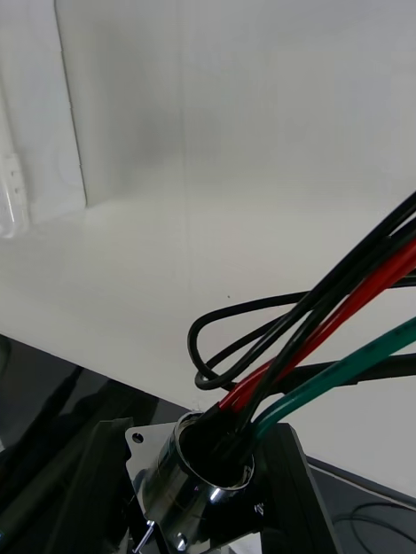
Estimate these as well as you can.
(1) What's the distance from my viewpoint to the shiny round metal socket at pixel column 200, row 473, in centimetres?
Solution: Close to 9.1 centimetres.
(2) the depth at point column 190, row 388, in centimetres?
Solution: I'd estimate 41.5 centimetres.
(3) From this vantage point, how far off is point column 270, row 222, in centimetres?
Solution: Point column 270, row 222 sits about 29.9 centimetres away.
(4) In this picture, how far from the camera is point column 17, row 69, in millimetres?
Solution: The depth is 319 millimetres.
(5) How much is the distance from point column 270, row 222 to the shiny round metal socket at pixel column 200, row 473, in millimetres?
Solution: approx 237 millimetres
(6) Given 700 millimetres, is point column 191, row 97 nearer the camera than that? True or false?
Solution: True
